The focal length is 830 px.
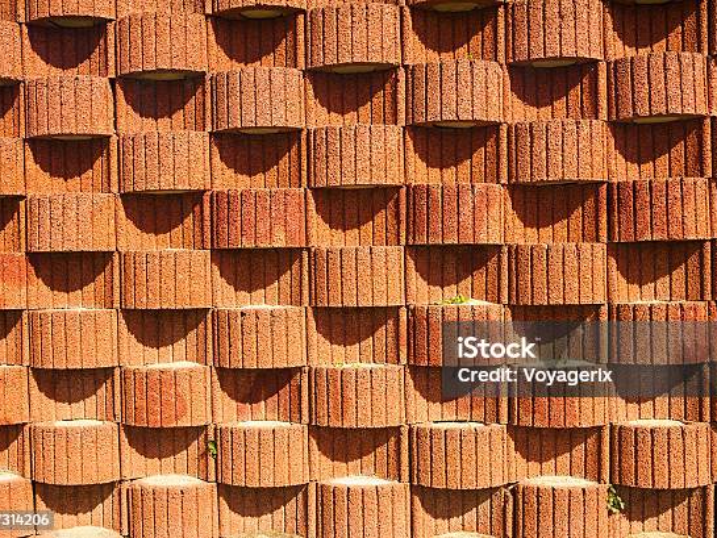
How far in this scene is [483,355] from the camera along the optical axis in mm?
11033

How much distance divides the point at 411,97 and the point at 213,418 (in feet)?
16.8

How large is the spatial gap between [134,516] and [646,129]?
875 cm

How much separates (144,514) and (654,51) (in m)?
9.36

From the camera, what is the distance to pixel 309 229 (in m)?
11.3

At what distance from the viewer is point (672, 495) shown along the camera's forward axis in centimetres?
1126

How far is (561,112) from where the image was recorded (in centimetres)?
1125

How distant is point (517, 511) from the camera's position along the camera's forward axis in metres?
11.1

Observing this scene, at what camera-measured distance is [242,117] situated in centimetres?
1114

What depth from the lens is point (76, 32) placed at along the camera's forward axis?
11.8m

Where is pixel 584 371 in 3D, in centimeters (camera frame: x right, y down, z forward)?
(300, 136, 1101)

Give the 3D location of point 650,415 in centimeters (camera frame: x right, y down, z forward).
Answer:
(397, 198, 1128)

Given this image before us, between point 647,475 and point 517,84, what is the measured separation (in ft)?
18.0

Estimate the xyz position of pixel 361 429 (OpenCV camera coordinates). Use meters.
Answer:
(0.04, 2.19, 11.40)

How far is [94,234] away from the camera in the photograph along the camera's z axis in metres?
11.4

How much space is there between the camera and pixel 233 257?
1159 cm

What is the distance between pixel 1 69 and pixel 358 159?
5082 millimetres

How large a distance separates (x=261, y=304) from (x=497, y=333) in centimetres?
326
